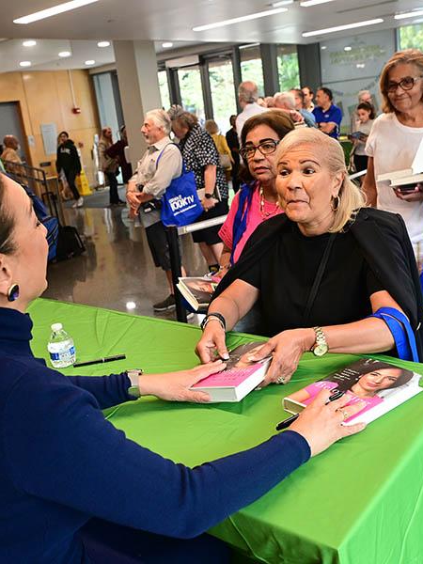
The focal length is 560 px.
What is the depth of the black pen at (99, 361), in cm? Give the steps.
Edges: (72, 366), (126, 356)
Physical size across the view ≈ 17.0 cm
Apparent size = √((126 - 72)² + (366 - 356)²) = 55 px
Distance from the camera = focal length × physical size / apparent size = 560 × 17.0 / 55 = 173.1 cm
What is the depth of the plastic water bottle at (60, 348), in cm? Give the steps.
Edges: (55, 322), (66, 367)
Physical size across the view ≈ 14.7 cm
Apparent size = √((66 - 55)² + (367 - 322)²) = 46 px
Distance from the camera = focal length × physical size / apparent size = 560 × 14.7 / 46 = 179.0 cm
